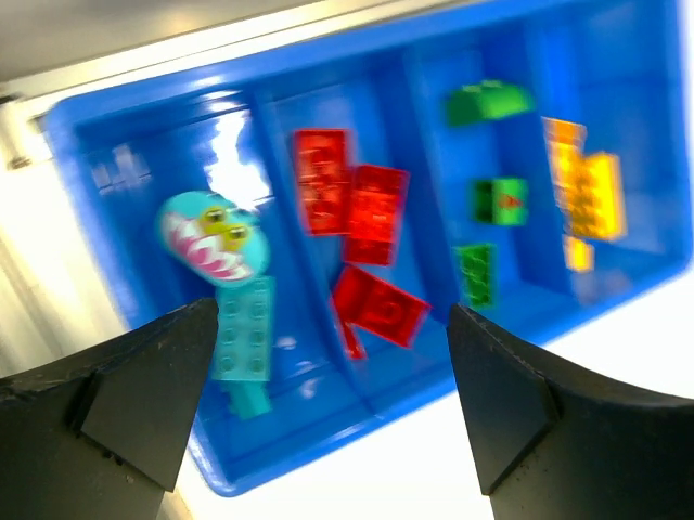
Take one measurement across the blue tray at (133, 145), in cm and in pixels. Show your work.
Real size ≈ 19.3 cm
Edge pixels: (353, 31), (440, 394)
Apparent size = √((440 − 353)² + (394 − 31)²) = 373 px
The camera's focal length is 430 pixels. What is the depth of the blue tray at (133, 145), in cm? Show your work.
Distance = focal length × real size / apparent size = 430 × 19.3 / 373 = 22.2 cm
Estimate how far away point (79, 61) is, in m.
0.262
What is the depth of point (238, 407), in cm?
25.4
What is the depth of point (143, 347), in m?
0.098
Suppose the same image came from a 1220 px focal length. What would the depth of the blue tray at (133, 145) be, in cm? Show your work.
Distance = focal length × real size / apparent size = 1220 × 19.3 / 373 = 63.1 cm
